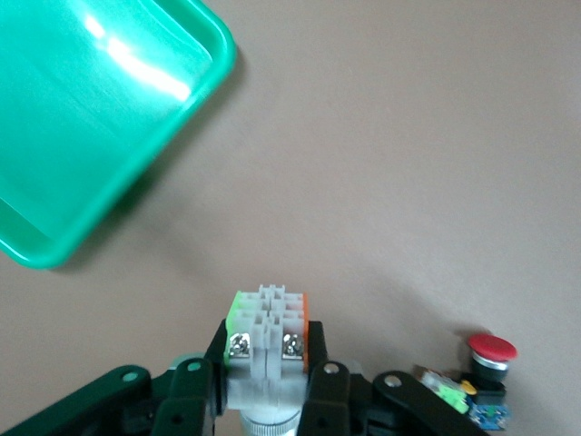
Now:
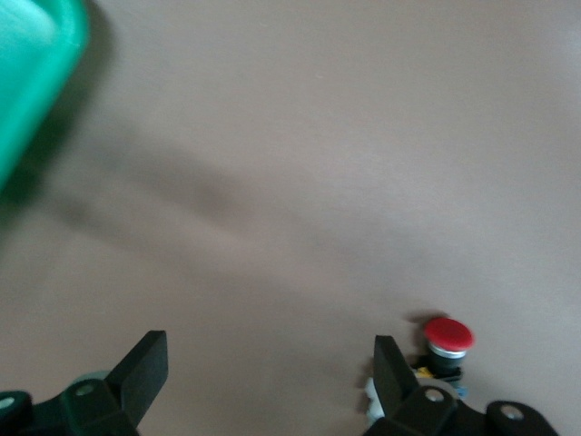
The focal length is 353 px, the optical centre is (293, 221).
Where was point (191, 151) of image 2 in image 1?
[283, 156]
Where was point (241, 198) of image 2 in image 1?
[317, 198]
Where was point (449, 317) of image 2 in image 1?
[492, 333]
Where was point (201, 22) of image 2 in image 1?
[304, 66]
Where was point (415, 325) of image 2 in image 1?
[459, 338]
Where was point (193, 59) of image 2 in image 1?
[296, 90]
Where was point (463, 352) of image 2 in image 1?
[506, 364]
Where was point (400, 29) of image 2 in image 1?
[452, 81]
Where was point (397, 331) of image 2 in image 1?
[441, 342]
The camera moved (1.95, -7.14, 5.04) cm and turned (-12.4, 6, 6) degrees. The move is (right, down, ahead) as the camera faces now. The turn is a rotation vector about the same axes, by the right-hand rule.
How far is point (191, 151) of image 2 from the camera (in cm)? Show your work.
In image 1: (283, 156)
Lens distortion: small
Corrected for the turn = (283, 156) rotated by (12.4, -6, -6) degrees = (232, 75)
Shift in y = 75 − 151 = -76 px
Pixels from centre = 75 − 221 = -146 px
Depth = (focal length × move down − pixels from centre × move ahead) / shift = (353 × (-7.14) − (-146) × 5.04) / (-76) = (-2520.42 − (-735.84)) / (-76) = -1784.58 / (-76) = 23.5 cm
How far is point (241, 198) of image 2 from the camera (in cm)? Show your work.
In image 1: (317, 198)
Lens distortion: small
Corrected for the turn = (317, 198) rotated by (12.4, -6, -6) degrees = (273, 119)
Shift in y = 119 − 198 = -79 px
Pixels from centre = 119 − 221 = -102 px
Depth = (focal length × move down − pixels from centre × move ahead) / shift = (353 × (-7.14) − (-102) × 5.04) / (-79) = (-2520.42 − (-514.08)) / (-79) = -2006.34 / (-79) = 25.4 cm
